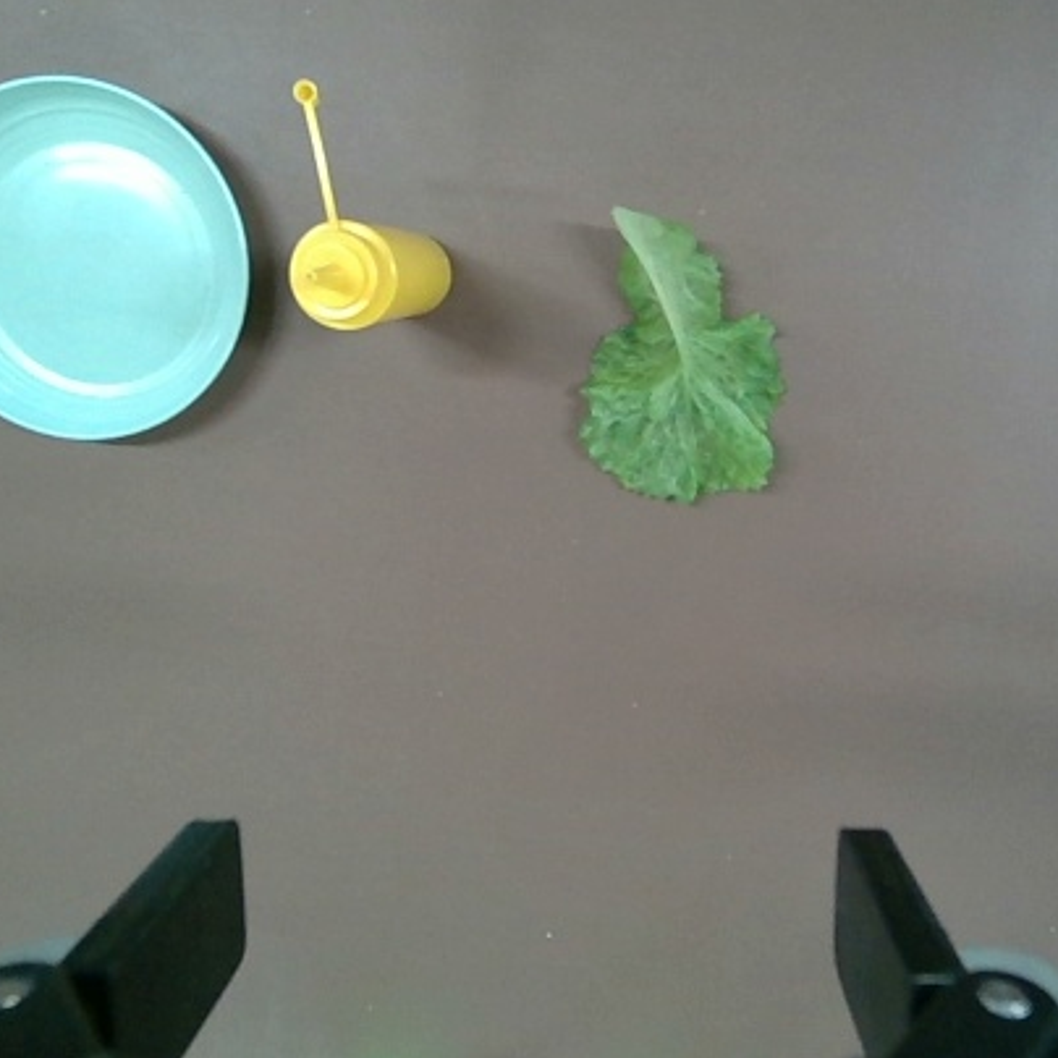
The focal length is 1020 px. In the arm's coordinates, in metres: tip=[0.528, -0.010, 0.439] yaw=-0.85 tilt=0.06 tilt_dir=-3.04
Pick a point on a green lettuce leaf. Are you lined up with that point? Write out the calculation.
Green lettuce leaf: at (682, 391)
Where the gripper would land: (615, 462)
Offset right in the picture ≈ 0.039 m
Offset up in the picture ≈ 0.043 m
Picture right, in the arm's axes = (cos(yaw), sin(yaw)) = (cos(-0.85), sin(-0.85)) = (0.660, -0.751)
Picture up, in the arm's axes = (-sin(yaw), cos(yaw)) = (0.751, 0.660)
Move = offset right × picture right + offset up × picture up = 0.039 × (0.660, -0.751) + 0.043 × (0.751, 0.660) = (0.058, -0.001) m
New position = tip + move = (0.528, -0.010) + (0.058, -0.001) = (0.586, -0.011) m
Length of the move = √(0.058² + (-0.001)²) = 0.058 m
Lined up (within 0.02 m)? 0.058 ≥ 0.02, so no
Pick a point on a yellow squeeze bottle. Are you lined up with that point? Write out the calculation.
Yellow squeeze bottle: at (357, 273)
Where the gripper would land: (615, 462)
Offset right in the picture ≈ -0.105 m
Offset up in the picture ≈ 0.104 m
Picture right, in the arm's axes = (cos(yaw), sin(yaw)) = (cos(-0.85), sin(-0.85)) = (0.660, -0.751)
Picture up, in the arm's axes = (-sin(yaw), cos(yaw)) = (0.751, 0.660)
Move = offset right × picture right + offset up × picture up = -0.105 × (0.660, -0.751) + 0.104 × (0.751, 0.660) = (0.009, 0.147) m
New position = tip + move = (0.528, -0.010) + (0.009, 0.147) = (0.537, 0.137) m
Length of the move = √(0.009² + 0.147²) = 0.147 m
Lined up (within 0.02 m)? 0.147 ≥ 0.02, so no
